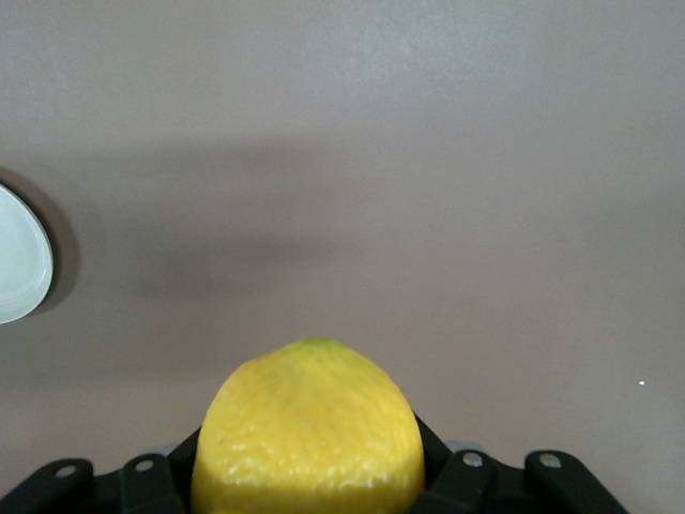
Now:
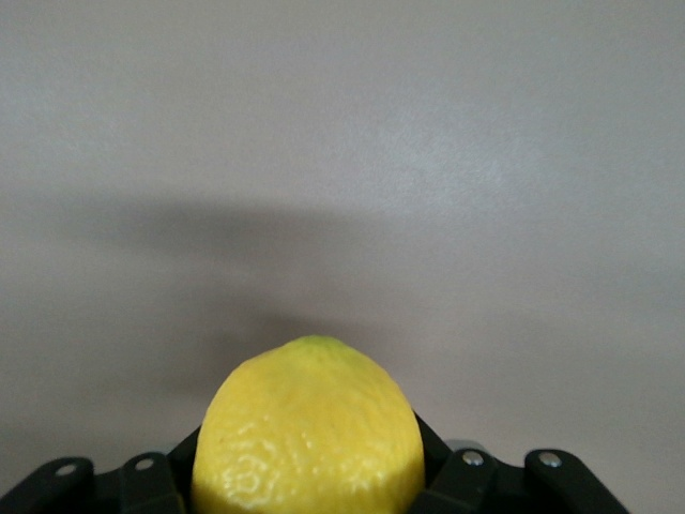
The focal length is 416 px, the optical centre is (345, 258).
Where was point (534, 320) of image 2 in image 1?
[448, 128]
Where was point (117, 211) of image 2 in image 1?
[192, 109]
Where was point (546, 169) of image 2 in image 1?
[439, 32]
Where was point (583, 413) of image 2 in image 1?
[486, 180]
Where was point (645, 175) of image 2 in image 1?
[500, 23]
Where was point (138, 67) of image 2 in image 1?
[185, 16]
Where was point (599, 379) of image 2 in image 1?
[492, 157]
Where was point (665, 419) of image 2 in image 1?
[533, 174]
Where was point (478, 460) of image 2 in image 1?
on the gripper
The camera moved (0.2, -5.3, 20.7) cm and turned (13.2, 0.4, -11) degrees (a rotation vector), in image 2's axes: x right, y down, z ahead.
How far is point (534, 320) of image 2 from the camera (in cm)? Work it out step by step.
Same point in image 1: (448, 128)
Lens distortion: small
Corrected for the turn = (448, 128) rotated by (-13.2, -0.4, 11) degrees = (454, 248)
Shift in x = 454 − 534 = -80 px
Pixels from centre = 454 − 345 = 109 px
Depth = (focal length × move right − pixels from centre × move ahead) / shift = (416 × 0.2 − 109 × 20.7) / (-80) = (83.2 − 2256.3) / (-80) = -2173.1 / (-80) = 27.2 cm
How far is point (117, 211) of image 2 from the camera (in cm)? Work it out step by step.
Same point in image 1: (192, 109)
Lens distortion: small
Corrected for the turn = (192, 109) rotated by (-13.2, -0.4, 11) degrees = (219, 185)
Shift in x = 219 − 117 = 102 px
Pixels from centre = 219 − 345 = -126 px
Depth = (focal length × move right − pixels from centre × move ahead) / shift = (416 × 0.2 − (-126) × 20.7) / 102 = (83.2 − (-2608.2)) / 102 = 2691.4 / 102 = 26.4 cm
